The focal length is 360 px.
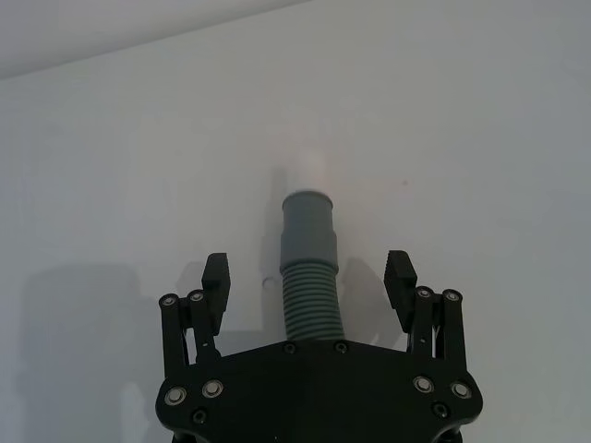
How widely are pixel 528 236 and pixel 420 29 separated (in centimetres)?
16.4

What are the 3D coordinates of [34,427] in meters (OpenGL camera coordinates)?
(-0.106, -0.084, -0.147)

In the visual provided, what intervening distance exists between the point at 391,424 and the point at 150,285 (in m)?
0.13

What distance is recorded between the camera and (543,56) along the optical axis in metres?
0.23

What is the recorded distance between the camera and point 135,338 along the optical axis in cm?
16.6

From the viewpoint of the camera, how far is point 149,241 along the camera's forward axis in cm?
18.2

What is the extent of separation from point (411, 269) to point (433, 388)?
0.202 ft

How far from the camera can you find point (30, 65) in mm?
250

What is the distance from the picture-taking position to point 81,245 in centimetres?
18.1

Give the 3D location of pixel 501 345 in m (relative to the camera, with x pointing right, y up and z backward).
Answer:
(0.086, -0.051, -0.150)

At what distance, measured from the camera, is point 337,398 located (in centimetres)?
9.3

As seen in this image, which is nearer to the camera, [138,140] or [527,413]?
[527,413]

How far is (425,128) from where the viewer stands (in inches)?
8.20

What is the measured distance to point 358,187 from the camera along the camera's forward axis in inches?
7.45

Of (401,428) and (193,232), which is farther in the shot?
(193,232)

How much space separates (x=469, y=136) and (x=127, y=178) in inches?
7.54

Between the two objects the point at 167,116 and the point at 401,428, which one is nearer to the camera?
the point at 401,428

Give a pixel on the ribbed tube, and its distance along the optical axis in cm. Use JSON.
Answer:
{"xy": [307, 227], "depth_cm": 16.0}
